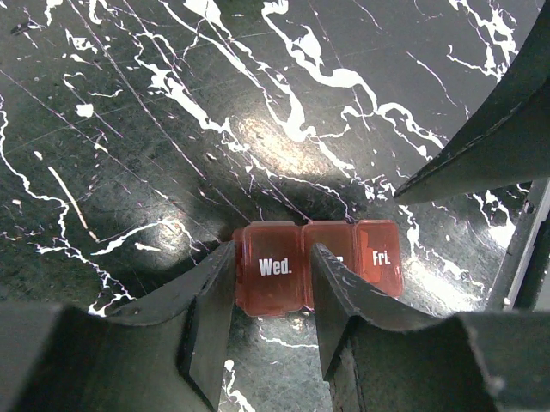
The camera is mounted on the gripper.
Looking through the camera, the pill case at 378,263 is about 163 mm away.
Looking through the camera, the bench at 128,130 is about 148 mm away.
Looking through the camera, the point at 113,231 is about 142 mm away.
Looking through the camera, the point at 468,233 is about 227 mm away.
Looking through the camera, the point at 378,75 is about 210 mm away.
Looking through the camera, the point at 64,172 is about 137 mm away.
